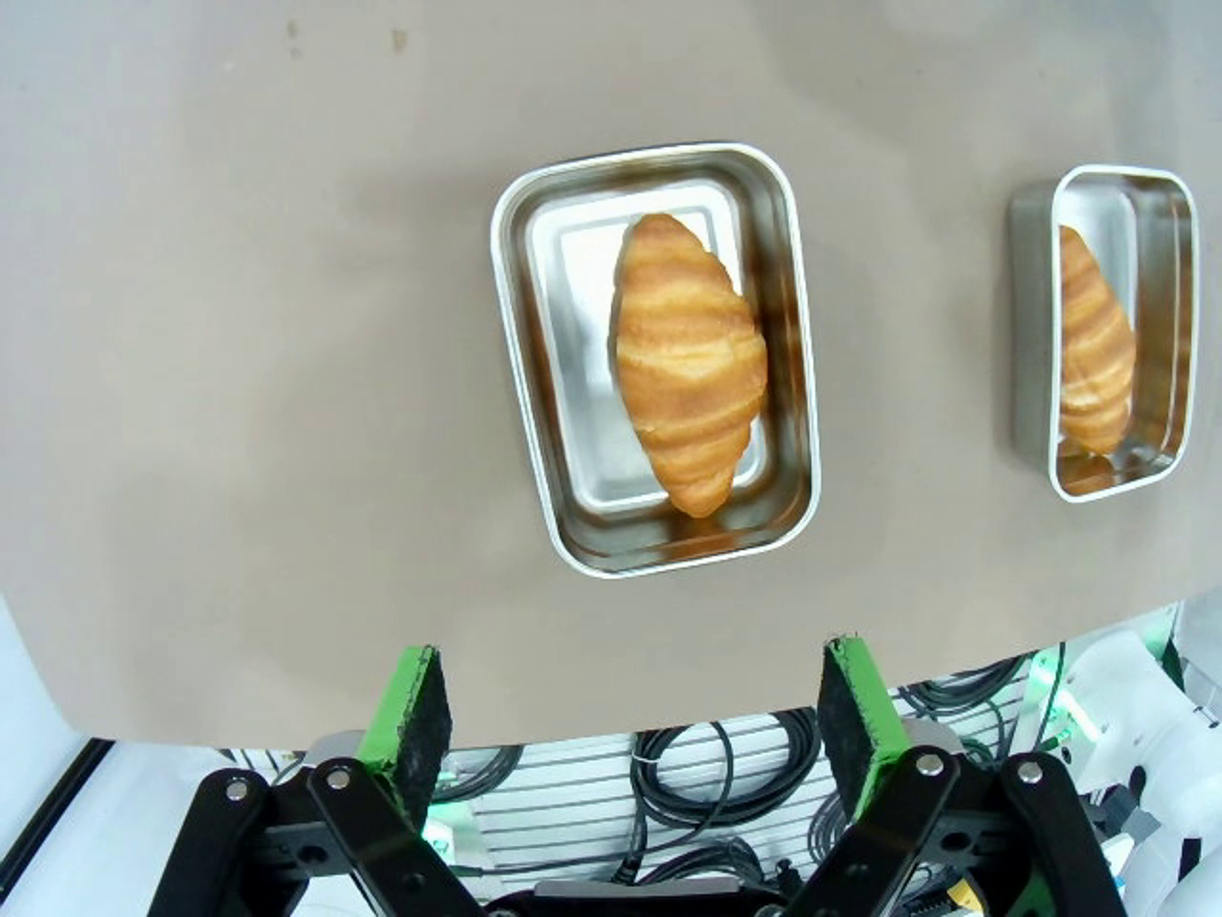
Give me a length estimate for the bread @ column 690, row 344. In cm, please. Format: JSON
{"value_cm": 14.2}
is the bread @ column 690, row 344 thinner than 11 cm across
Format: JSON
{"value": true}
